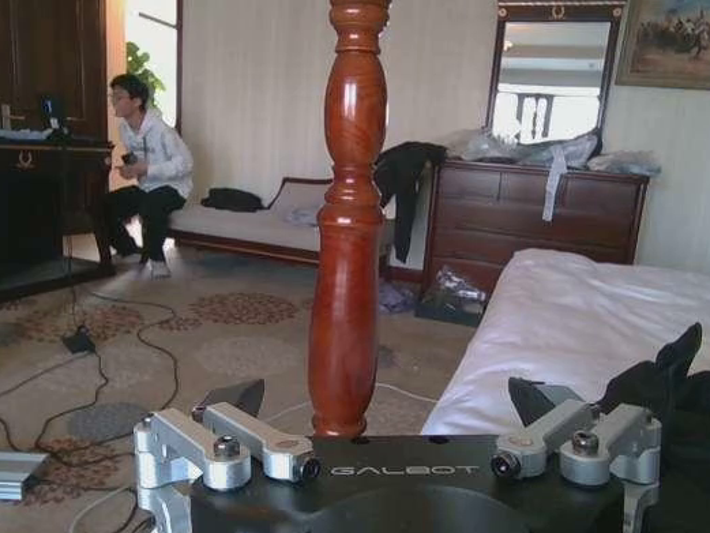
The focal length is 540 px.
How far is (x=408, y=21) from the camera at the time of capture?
3588 mm

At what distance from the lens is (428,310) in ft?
10.07

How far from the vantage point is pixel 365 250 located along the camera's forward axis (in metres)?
0.69

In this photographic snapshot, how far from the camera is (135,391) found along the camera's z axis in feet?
6.32

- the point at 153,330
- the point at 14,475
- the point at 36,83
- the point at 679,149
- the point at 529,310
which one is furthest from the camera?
the point at 36,83

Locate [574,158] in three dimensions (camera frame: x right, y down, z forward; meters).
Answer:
(1.224, -0.600, 2.976)

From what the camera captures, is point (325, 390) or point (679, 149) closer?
point (325, 390)

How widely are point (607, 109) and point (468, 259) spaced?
1269 mm

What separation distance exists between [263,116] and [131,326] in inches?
83.19

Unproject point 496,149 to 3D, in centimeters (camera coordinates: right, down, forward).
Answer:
(83.1, -68.6, 313.7)

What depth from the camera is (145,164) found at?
3.46 metres

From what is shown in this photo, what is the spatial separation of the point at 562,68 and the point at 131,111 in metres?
2.72

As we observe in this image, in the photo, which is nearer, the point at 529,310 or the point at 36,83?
the point at 529,310

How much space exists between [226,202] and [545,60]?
237.1cm

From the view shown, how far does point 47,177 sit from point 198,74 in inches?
66.97

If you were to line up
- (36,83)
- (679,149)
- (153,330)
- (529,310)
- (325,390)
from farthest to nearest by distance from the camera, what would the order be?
(36,83)
(679,149)
(153,330)
(529,310)
(325,390)

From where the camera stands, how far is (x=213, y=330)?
8.505ft

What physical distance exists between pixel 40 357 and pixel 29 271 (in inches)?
41.55

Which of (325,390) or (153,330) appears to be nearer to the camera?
(325,390)

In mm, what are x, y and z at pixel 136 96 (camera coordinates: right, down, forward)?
(-1392, -1089, 3427)

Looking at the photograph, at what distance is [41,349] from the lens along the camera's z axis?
2.22 meters

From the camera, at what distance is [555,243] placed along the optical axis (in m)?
3.05

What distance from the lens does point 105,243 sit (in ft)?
10.95
